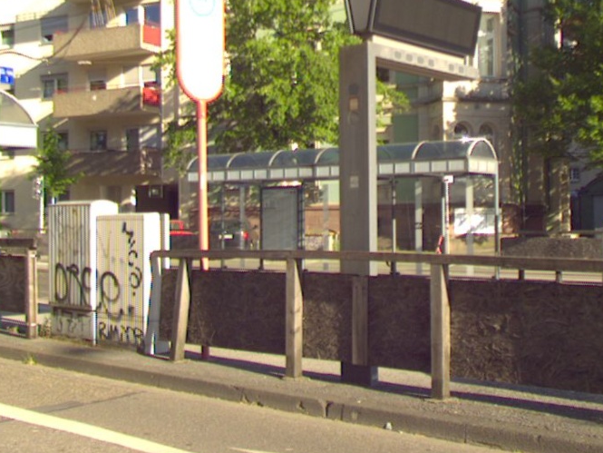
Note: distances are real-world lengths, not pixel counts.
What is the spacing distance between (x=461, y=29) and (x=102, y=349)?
4619 millimetres

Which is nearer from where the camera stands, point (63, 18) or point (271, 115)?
point (271, 115)

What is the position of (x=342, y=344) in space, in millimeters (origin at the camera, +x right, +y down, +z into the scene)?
(317, 898, 7108)

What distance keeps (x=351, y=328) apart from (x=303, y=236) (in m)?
15.6

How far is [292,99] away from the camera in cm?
3020

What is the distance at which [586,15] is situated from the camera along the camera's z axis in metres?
32.6

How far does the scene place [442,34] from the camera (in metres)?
7.80

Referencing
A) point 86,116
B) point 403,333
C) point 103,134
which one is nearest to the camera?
point 403,333

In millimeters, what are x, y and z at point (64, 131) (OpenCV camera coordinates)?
(-11549, -4512, 43935)

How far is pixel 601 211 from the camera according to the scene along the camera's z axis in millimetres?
50597

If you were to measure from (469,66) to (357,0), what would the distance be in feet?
4.89

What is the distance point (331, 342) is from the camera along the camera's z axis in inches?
283

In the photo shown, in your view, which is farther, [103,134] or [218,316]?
[103,134]

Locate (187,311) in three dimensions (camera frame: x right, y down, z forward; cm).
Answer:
(-105, 76, 831)

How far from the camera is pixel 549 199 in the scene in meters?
40.7

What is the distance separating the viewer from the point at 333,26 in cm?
3335

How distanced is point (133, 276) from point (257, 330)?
1.76 m

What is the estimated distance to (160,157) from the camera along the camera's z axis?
4130 cm

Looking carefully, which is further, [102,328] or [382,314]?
[102,328]

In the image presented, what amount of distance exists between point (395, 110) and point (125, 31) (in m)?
13.1

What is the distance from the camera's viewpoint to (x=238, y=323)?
25.9 feet

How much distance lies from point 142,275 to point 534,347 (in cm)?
405

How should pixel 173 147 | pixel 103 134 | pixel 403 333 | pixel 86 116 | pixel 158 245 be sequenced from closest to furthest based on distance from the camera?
pixel 403 333 < pixel 158 245 < pixel 173 147 < pixel 86 116 < pixel 103 134
